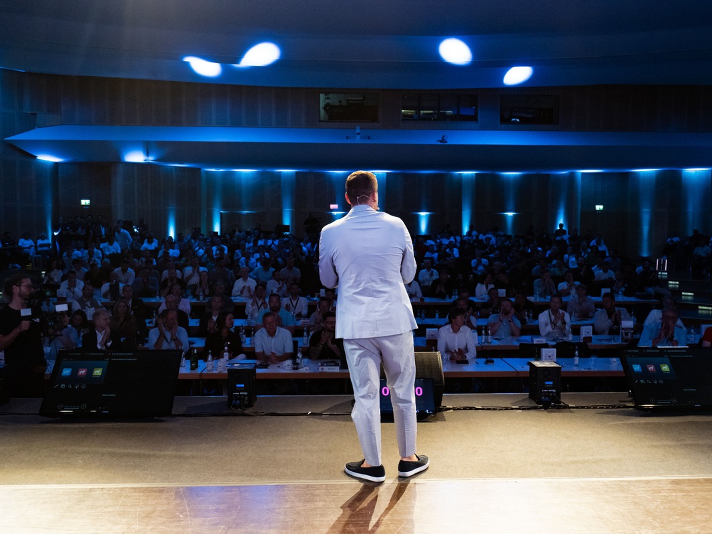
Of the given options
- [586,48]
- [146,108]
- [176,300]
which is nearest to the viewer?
[176,300]

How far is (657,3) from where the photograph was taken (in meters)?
7.68

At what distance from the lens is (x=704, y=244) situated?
15.2 m

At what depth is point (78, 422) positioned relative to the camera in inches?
150

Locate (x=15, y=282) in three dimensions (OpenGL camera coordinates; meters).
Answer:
(-2.45, -0.11, -4.66)

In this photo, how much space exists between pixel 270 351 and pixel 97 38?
232 inches

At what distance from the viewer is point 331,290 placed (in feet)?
32.5

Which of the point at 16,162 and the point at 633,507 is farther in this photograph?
the point at 16,162

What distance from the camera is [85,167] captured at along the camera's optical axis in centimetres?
1810

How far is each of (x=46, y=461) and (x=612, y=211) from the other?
19619 millimetres

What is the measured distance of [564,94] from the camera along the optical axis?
15948 mm

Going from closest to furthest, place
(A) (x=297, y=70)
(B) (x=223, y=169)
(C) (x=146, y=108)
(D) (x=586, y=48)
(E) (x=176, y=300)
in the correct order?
(E) (x=176, y=300) < (D) (x=586, y=48) < (A) (x=297, y=70) < (C) (x=146, y=108) < (B) (x=223, y=169)

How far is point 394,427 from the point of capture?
3.76m

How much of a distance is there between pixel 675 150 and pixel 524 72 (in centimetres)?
618

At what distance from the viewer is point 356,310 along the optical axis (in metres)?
2.87

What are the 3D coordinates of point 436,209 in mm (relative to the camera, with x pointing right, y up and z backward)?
(2761, 1965, -21959)

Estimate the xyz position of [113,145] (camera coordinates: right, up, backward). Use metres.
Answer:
(-5.92, 2.95, -15.71)

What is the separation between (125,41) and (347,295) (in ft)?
26.2

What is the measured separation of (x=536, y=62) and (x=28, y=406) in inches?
374

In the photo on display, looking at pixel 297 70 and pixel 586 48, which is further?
pixel 297 70

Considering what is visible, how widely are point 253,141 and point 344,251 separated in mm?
13115

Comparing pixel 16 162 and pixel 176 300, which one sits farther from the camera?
pixel 16 162

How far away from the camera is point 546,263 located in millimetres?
11658
